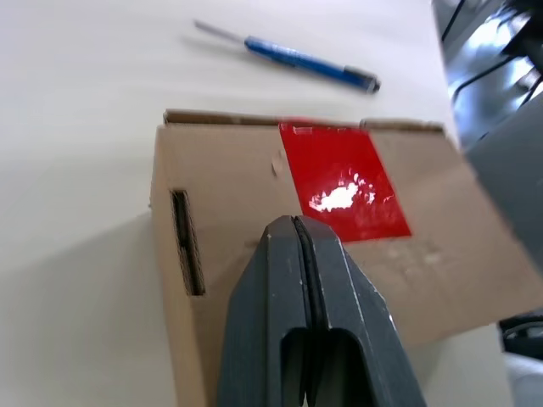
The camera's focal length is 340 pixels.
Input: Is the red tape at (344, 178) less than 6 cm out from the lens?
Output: no
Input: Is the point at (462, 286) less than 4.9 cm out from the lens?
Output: no
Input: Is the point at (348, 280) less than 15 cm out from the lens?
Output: yes
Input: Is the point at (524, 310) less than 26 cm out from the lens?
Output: yes
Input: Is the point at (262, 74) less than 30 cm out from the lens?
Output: yes
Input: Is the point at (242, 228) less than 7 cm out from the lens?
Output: no
